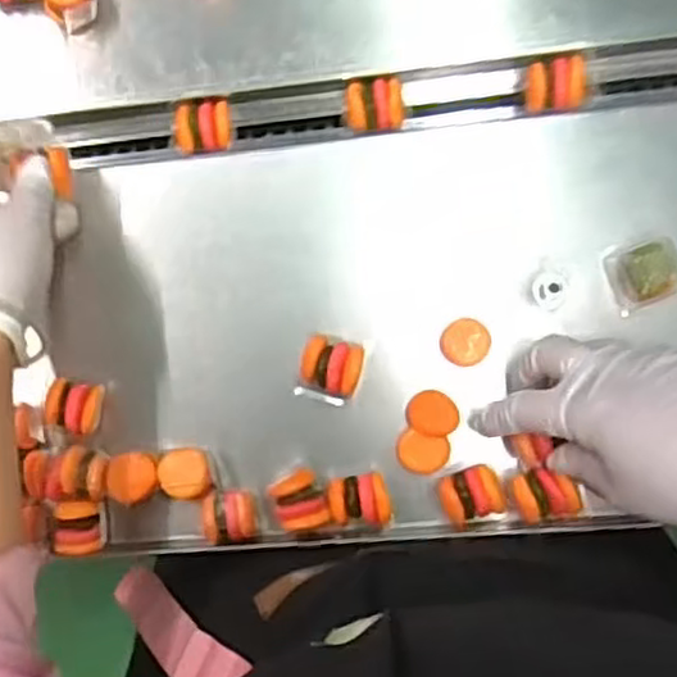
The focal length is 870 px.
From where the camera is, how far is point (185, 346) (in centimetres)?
51.0

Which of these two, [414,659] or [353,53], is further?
[353,53]

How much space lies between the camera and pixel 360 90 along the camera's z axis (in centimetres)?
51.8

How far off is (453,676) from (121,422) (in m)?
0.30

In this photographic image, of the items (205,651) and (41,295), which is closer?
(205,651)

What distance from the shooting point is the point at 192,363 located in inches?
20.17

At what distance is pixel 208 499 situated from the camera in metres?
0.49

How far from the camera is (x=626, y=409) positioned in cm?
40.9

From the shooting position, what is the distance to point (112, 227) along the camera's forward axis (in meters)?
0.50

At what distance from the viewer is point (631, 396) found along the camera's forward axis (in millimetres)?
412

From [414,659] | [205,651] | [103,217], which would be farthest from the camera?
[103,217]

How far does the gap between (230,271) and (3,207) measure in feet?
0.46

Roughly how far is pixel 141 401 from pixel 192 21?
0.751 ft

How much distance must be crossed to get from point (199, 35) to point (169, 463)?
255mm

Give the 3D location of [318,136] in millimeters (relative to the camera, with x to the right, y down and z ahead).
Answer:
(-14, -122, 542)

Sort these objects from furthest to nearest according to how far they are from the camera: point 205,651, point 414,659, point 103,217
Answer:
1. point 103,217
2. point 205,651
3. point 414,659

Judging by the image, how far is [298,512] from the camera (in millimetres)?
486

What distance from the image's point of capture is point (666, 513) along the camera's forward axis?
1.344ft

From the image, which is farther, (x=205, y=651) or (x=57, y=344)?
(x=57, y=344)

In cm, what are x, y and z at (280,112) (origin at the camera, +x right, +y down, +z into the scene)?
(-3.8, -13.7, 54.0)

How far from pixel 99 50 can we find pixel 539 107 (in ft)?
0.85

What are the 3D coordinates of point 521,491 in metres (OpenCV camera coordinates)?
(0.098, 0.085, 0.488)

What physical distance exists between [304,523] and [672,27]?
352 mm
